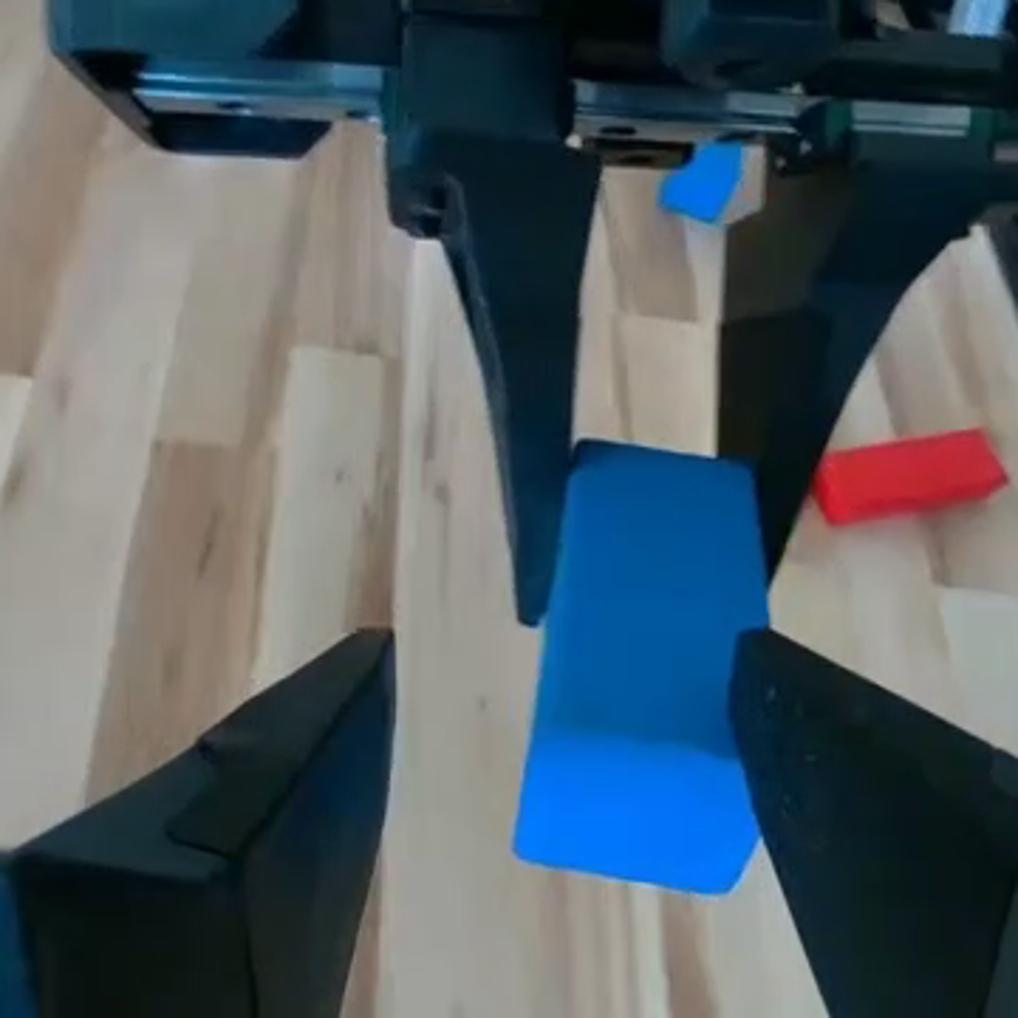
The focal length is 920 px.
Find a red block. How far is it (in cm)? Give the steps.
Position in the image: (917, 476)
Edges: (902, 439), (914, 512)
Apparent size = √((914 - 902)² + (512 - 439)²) = 74 px
Physical size ≈ 3.1 cm
Distance = focal length · physical size / apparent size = 920 · 3.1 / 74 = 38.5 cm
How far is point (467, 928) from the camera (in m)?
0.279
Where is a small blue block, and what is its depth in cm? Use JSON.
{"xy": [682, 196], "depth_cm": 44.5}
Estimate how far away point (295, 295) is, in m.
0.372
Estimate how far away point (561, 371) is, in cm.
13.7
